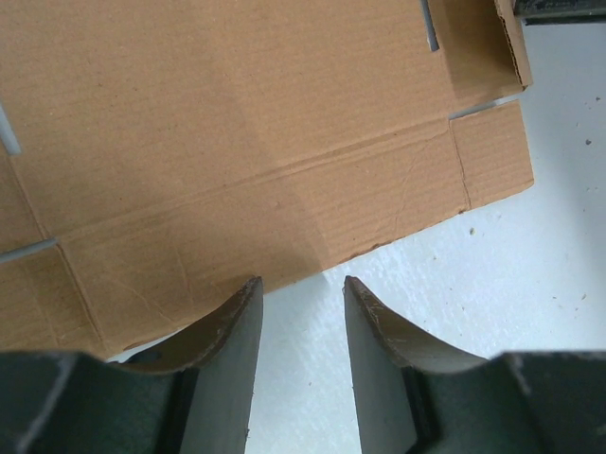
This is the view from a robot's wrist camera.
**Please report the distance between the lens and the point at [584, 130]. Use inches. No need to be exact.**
approximately 8 in

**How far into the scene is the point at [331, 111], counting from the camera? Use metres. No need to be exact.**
approximately 0.16 m

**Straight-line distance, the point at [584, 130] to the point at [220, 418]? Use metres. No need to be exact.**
approximately 0.25 m

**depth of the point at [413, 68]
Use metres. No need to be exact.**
approximately 0.17 m

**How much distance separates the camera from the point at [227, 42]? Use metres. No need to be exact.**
approximately 0.14 m

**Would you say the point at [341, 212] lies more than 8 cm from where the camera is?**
yes

